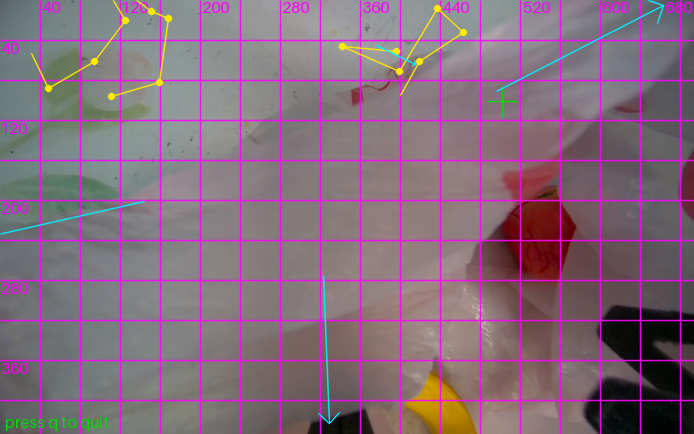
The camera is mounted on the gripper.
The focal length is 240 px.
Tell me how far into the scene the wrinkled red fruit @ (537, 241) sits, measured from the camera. The camera is separated from the wrinkled red fruit @ (537, 241) by 20.0 centimeters.
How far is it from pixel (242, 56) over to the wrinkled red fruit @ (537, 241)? A string stretched from pixel (242, 56) to the wrinkled red fruit @ (537, 241) would measure 27.2 centimeters.
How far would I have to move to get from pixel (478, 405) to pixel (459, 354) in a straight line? Taking depth into account, pixel (478, 405) and pixel (459, 354) are 3.9 centimeters apart.
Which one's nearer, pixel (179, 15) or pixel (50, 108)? Looking at pixel (179, 15) and pixel (50, 108), what sits nearer the lens is pixel (50, 108).
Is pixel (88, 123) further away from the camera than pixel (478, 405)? No
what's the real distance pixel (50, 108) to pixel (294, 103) The 3D distance between pixel (50, 108) and pixel (294, 103) comes to 14.8 centimeters.
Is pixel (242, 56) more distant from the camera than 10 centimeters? Yes
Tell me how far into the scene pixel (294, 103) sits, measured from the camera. From where the picture was taken, pixel (294, 103) is about 19.1 centimeters away.
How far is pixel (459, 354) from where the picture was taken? The camera sees pixel (459, 354) at a depth of 19.2 centimeters.
